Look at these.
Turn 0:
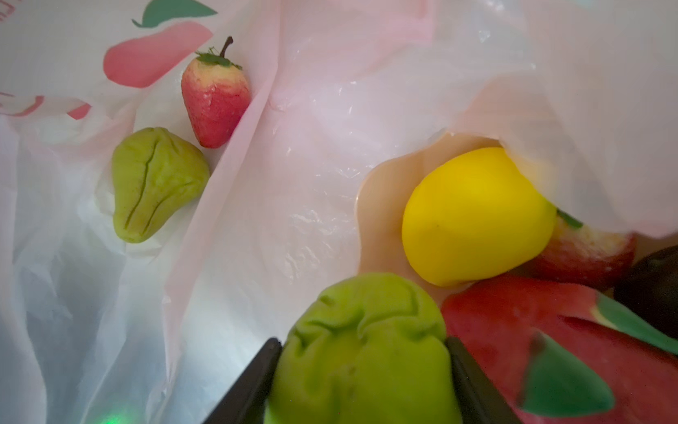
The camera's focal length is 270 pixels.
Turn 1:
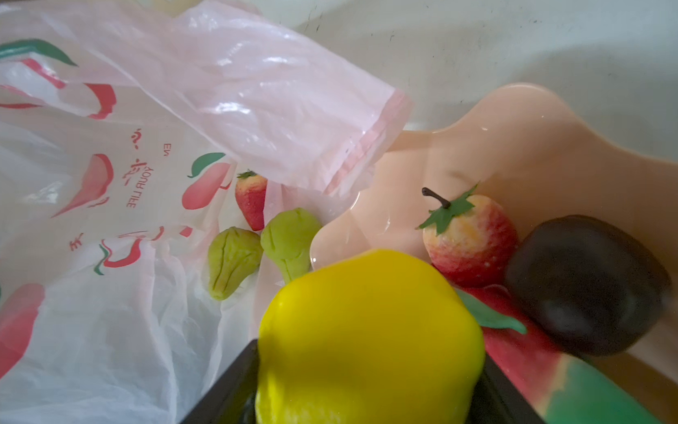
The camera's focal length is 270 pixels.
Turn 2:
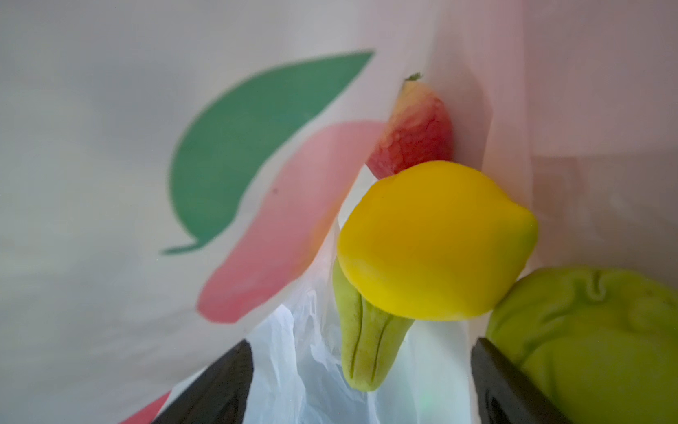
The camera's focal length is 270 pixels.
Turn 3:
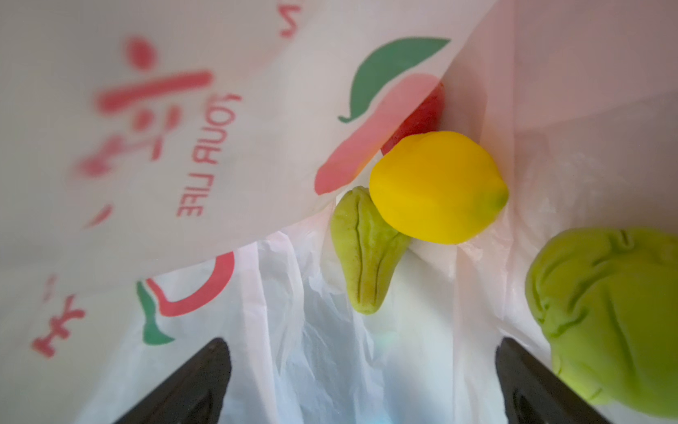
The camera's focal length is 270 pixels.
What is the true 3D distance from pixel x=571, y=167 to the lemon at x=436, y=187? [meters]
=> 0.069m.
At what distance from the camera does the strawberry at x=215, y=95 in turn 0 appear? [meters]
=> 0.231m.
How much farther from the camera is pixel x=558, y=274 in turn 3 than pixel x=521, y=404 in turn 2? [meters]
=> 0.044m.
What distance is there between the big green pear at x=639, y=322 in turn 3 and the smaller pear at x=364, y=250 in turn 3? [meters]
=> 0.143m.
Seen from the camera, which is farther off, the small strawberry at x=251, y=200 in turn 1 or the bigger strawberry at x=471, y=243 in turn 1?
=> The small strawberry.
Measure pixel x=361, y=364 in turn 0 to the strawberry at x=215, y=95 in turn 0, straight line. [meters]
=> 0.230m.
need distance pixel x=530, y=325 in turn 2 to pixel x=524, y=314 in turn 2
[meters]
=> 0.004m.
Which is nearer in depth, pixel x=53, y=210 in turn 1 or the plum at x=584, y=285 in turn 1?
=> The plum at x=584, y=285 in turn 1.
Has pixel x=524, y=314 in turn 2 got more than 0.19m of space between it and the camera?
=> Nope.
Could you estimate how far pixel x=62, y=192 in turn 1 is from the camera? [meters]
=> 0.200m.
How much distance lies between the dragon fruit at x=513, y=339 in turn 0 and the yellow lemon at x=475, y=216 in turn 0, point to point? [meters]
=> 0.051m.
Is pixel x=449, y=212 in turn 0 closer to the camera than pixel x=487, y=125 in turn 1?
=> Yep.
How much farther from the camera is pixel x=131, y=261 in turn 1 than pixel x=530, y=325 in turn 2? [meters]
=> 0.188m.
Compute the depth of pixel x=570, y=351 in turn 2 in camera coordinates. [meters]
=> 0.066m.
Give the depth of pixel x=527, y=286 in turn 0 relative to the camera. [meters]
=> 0.133m.
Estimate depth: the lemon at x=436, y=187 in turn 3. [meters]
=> 0.139m.
